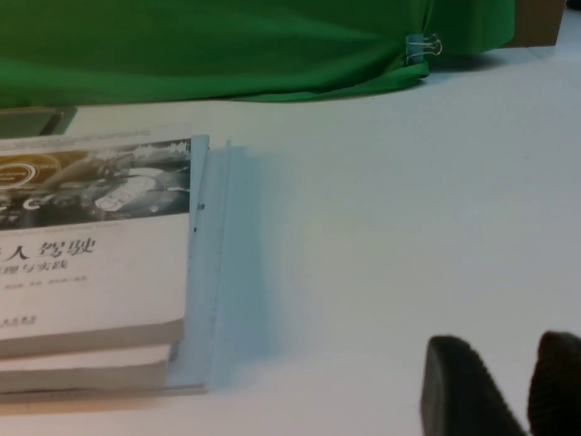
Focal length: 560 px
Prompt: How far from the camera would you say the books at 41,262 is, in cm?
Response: Depth: 31.0 centimetres.

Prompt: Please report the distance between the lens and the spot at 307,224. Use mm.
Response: Approximately 379 millimetres.

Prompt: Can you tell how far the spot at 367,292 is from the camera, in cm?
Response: Around 31.9 centimetres.

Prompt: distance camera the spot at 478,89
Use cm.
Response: Around 52.7 centimetres.

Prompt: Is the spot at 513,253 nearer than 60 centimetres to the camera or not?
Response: yes

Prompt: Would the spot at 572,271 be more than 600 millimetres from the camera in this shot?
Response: no

